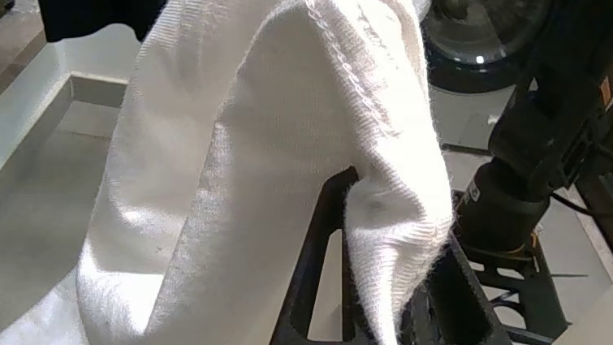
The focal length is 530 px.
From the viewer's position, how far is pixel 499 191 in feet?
1.767

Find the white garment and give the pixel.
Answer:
(228, 151)

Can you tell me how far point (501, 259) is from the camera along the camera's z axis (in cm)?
56.1

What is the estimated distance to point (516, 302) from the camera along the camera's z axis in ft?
1.740

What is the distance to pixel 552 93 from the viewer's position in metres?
0.476
